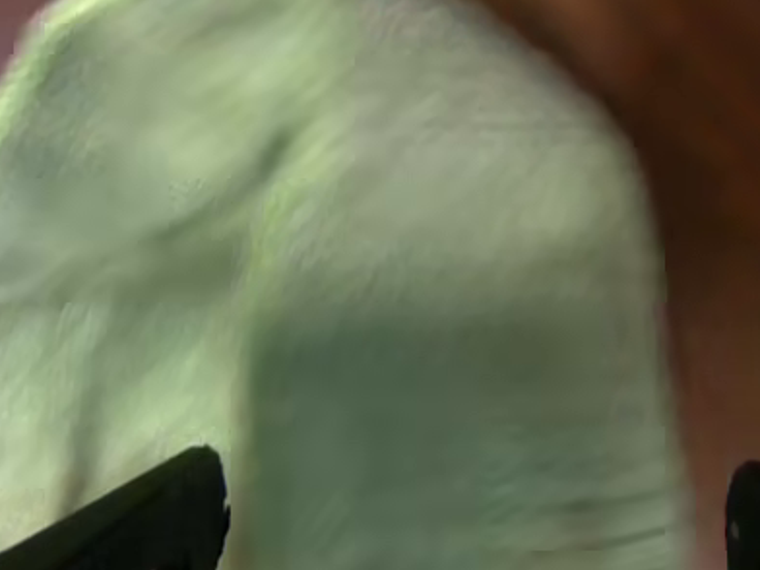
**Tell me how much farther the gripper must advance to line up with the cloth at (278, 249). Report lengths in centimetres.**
5.7

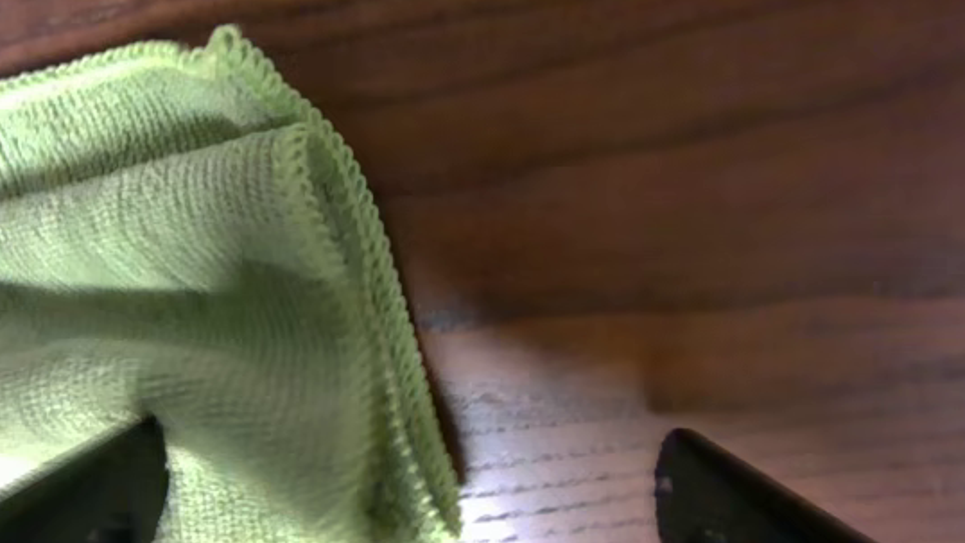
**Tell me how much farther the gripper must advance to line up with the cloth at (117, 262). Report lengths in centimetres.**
2.4

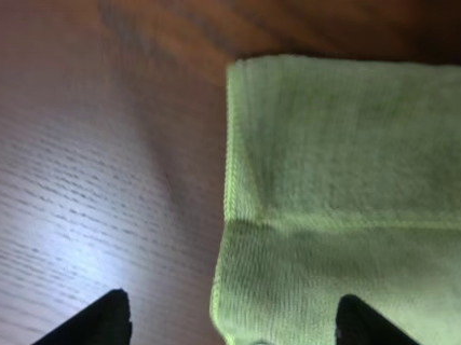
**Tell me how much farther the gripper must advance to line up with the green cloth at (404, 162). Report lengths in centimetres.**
7.5

